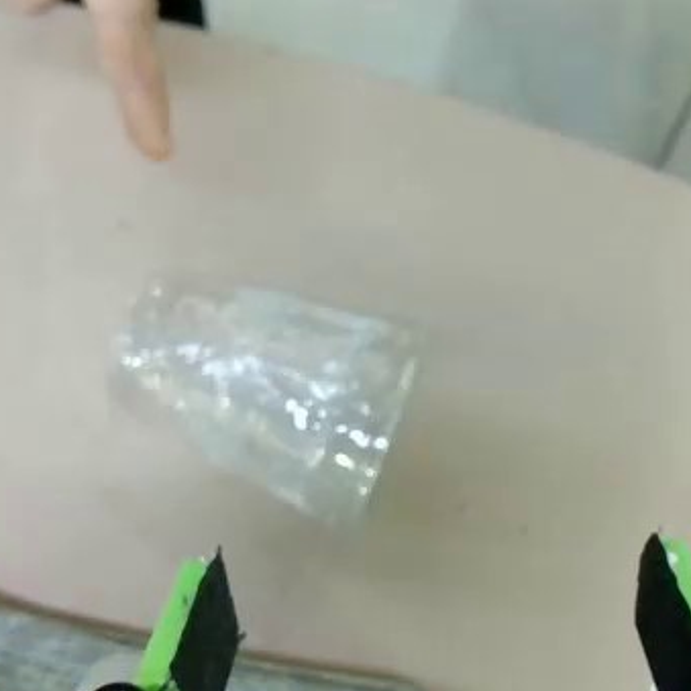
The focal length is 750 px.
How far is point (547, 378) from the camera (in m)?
0.338
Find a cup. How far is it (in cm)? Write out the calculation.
Position in the image: (266, 402)
Opposite edges: (123, 325), (394, 434)
Apparent size = sqrt((394 - 123)**2 + (434 - 325)**2) = 292 px
Actual size ~ 12.7 cm
Depth = focal length * actual size / apparent size = 750 * 12.7 / 292 = 32.6 cm
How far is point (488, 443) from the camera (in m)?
0.335
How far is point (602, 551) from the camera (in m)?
0.345
